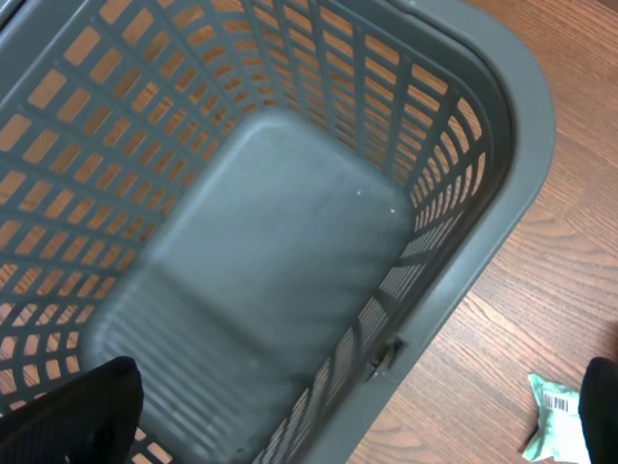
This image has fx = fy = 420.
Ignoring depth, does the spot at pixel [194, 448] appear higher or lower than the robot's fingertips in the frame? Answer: In the frame, the spot at pixel [194, 448] appears lower than the robot's fingertips.
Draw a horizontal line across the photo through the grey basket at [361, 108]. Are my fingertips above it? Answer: No.
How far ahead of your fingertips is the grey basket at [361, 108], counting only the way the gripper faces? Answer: Still 0.292 m.
